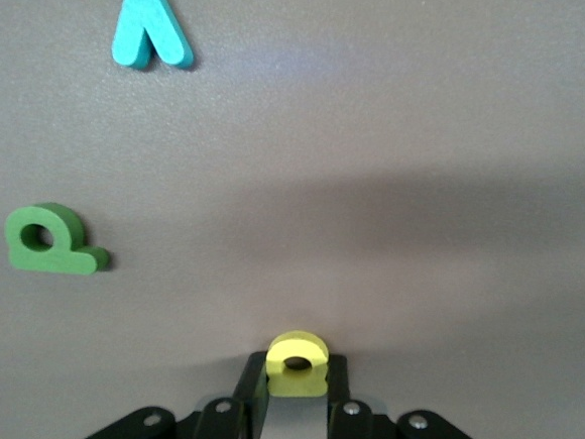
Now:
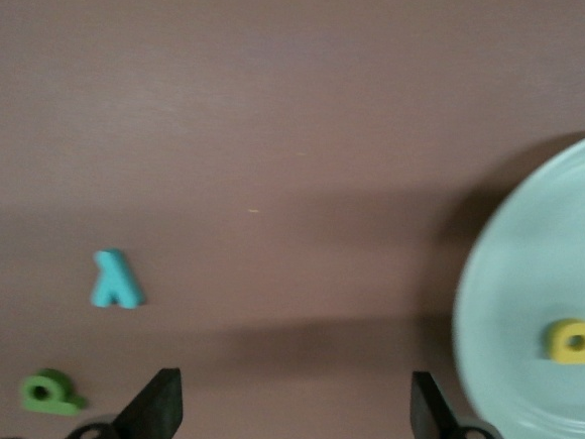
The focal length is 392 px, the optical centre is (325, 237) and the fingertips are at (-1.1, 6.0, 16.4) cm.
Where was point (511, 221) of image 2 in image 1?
out of view
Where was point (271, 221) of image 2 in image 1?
out of view
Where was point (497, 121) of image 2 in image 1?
out of view
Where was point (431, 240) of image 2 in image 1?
out of view
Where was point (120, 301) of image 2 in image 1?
[159, 50]
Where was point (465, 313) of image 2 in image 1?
out of view
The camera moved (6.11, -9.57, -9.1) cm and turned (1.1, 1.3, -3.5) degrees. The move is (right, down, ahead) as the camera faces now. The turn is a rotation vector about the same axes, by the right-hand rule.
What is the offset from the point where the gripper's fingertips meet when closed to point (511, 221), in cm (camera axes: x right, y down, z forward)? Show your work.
Same point in image 1: out of view, so can't triangulate
Estimated depth ≈ 19.6 cm
Right of the camera = (x − centre x) × depth ÷ focal length = (511 − 325) × 19.6 ÷ 392 = 9.3 cm
Down from the camera = (y − centre y) × depth ÷ focal length = (221 − 237) × 19.6 ÷ 392 = -0.8 cm
From the fingertips = (right, down, depth) − fingertips = (9.3, -0.8, 19.6) − (-1.1, 6.0, 16.4) = (10.4, -6.8, 3.2) cm
Would closing now pinch that exact spot? no
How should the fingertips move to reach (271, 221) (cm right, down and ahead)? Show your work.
Same point in image 1: out of view, so can't triangulate
Estimated depth ≈ 21.3 cm
Right of the camera = (x − centre x) × depth ÷ focal length = (271 − 325) × 21.3 ÷ 392 = -2.9 cm
Down from the camera = (y − centre y) × depth ÷ focal length = (221 − 237) × 21.3 ÷ 392 = -0.9 cm
From the fingertips = (right, down, depth) − fingertips = (-2.9, -0.9, 21.3) − (-1.1, 6.0, 16.4) = (-1.8, -6.9, 4.9) cm
Would closing now pinch that exact spot? no
